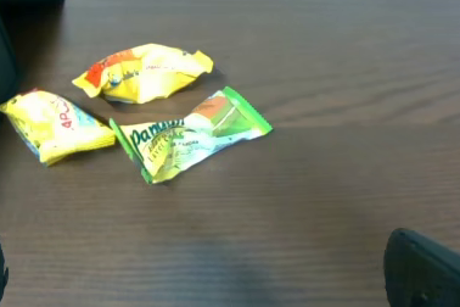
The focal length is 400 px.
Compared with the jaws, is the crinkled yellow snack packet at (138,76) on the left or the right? left
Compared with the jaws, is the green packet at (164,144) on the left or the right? left
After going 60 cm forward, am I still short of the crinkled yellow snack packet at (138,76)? no
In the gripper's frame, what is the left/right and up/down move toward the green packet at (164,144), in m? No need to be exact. left by 0.02 m, down by 0.06 m
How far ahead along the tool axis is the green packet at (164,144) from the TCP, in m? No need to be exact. 0.17 m
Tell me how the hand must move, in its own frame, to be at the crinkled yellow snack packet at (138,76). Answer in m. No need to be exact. left by 0.04 m, down by 0.04 m, forward by 0.25 m
